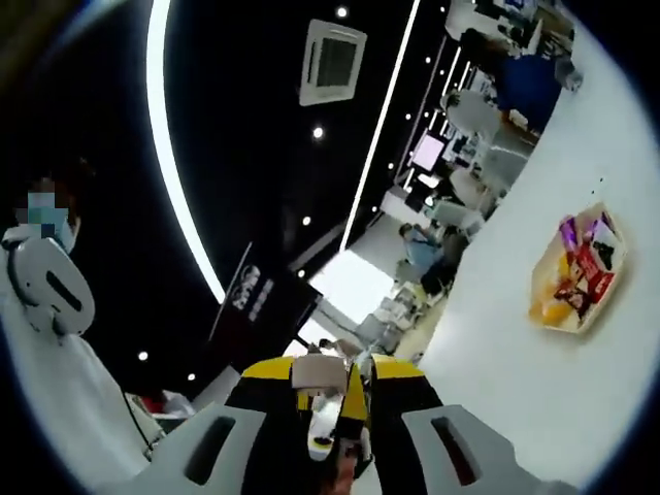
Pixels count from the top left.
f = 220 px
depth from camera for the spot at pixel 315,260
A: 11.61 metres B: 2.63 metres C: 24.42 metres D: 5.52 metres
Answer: D
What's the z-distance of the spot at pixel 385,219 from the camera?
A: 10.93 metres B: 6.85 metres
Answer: B
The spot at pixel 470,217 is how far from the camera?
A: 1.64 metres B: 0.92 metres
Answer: A
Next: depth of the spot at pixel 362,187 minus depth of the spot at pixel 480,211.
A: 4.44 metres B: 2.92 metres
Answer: B
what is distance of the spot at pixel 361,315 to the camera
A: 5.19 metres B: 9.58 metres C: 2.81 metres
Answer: A
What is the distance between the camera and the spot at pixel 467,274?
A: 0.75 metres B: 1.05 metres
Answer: A
